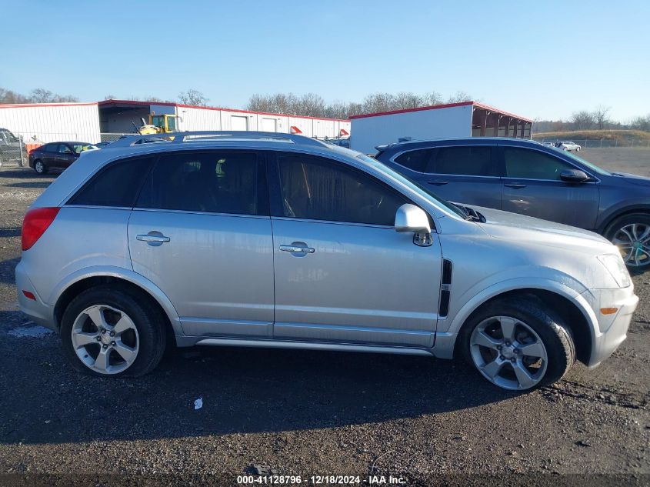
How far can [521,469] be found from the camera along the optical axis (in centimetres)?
283

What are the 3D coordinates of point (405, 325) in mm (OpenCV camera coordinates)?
(589, 606, 3619)

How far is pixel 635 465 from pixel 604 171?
5.49 meters

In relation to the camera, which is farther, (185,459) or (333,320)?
(333,320)

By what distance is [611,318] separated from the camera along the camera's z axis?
3551 millimetres

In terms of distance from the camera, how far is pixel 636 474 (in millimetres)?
2785

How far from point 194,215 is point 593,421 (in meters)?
3.16

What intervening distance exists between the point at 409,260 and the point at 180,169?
191 centimetres

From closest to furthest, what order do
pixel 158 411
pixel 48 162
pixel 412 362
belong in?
pixel 158 411
pixel 412 362
pixel 48 162

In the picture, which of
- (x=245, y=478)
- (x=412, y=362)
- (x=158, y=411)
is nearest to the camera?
(x=245, y=478)

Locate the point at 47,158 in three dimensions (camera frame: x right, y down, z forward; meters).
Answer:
(-12.85, -3.95, 22.73)

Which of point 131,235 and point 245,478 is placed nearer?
point 245,478

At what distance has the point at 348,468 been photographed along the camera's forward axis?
283 cm

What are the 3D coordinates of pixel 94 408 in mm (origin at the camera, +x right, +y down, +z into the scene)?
(-1627, 1166, 3465)

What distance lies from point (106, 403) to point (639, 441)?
11.7 feet

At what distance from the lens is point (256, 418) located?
3357 mm

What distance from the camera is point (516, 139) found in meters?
7.38

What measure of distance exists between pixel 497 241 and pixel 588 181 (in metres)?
4.20

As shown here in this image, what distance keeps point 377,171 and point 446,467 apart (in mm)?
2074

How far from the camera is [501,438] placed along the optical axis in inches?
123

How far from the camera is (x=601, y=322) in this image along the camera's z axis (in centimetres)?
353

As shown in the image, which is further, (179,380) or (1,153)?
(1,153)

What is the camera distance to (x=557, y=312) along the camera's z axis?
3.67 meters
